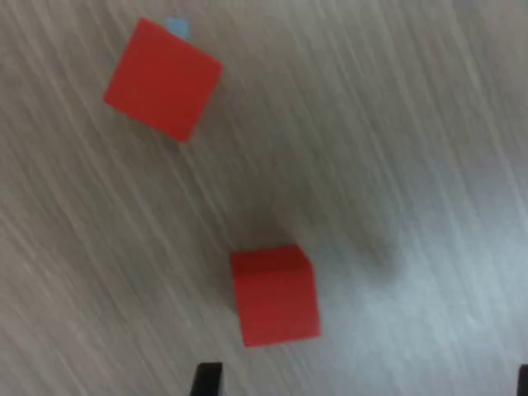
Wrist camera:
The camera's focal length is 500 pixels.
Q1. Let's figure out how wide the red cubes is. Measure in millimeters.
A1. 25 millimetres.

Q2. How far does the camera sit from the red cubes, in millimeters?
A2. 141 millimetres.

